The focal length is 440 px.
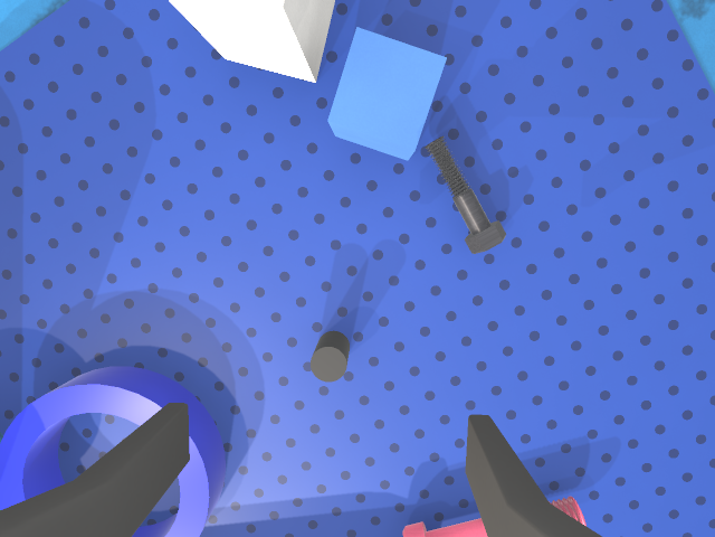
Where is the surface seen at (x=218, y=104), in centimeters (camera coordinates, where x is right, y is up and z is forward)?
(-6.5, 7.7, 20.8)

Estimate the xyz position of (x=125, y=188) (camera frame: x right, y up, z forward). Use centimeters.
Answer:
(-11.3, 3.9, 21.5)

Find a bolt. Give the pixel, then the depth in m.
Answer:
(466, 201), 0.198 m

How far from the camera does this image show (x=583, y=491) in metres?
0.227

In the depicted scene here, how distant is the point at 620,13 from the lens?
0.198 meters

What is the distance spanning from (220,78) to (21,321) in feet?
0.520

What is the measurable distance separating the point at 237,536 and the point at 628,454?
208 mm

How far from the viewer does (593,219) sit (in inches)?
8.25

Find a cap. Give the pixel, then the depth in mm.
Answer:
(331, 357), 195 mm

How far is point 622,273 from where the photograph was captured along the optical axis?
0.212 meters

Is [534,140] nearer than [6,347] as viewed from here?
Yes

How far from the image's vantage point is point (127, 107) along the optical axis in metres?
0.210

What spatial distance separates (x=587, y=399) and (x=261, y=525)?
18.1 cm

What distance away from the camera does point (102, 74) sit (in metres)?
0.208

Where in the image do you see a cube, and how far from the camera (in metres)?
(384, 94), 0.171 metres

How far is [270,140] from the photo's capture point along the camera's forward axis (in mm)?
210

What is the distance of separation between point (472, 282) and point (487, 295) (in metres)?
0.010

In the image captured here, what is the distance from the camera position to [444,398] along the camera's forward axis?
22.3cm
